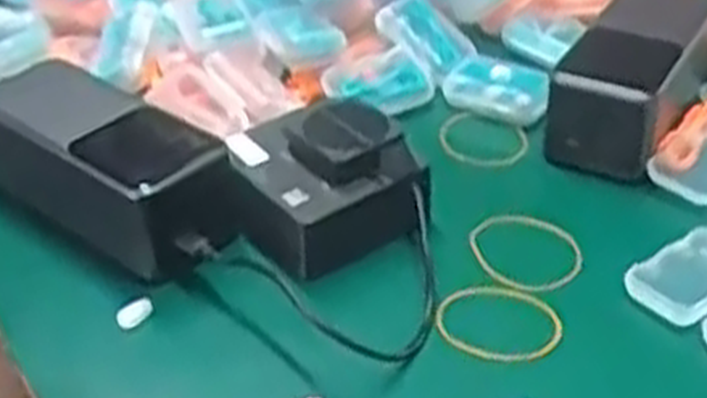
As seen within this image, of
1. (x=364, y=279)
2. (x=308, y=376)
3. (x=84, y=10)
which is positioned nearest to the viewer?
(x=308, y=376)

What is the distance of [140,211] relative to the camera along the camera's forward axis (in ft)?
1.588

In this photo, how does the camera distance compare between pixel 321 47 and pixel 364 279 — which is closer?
pixel 364 279

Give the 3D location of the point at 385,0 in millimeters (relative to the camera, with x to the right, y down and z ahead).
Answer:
(17, -106, 623)

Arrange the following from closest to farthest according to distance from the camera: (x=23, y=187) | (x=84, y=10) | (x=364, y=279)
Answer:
1. (x=364, y=279)
2. (x=23, y=187)
3. (x=84, y=10)

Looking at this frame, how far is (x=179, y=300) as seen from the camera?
1.602 feet

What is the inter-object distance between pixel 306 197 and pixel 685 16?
233 millimetres

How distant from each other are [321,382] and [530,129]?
0.196 meters

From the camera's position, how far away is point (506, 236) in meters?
0.515

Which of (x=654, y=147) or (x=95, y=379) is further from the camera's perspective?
(x=654, y=147)

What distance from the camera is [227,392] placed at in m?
0.441

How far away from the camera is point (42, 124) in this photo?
536 millimetres

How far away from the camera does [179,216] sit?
1.587ft

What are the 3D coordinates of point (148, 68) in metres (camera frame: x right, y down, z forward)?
(-0.100, -0.064, 0.570)

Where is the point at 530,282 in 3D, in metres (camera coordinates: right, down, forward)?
(0.075, 0.035, 0.491)

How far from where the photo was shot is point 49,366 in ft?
1.536

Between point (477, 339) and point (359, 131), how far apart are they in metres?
0.107

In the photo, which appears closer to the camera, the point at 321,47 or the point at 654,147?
the point at 654,147

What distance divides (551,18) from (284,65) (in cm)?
16.1

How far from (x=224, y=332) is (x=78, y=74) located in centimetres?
16.9

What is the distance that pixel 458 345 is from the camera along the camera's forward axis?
46.1cm

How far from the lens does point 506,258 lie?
0.503 m

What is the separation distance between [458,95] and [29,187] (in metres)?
0.217
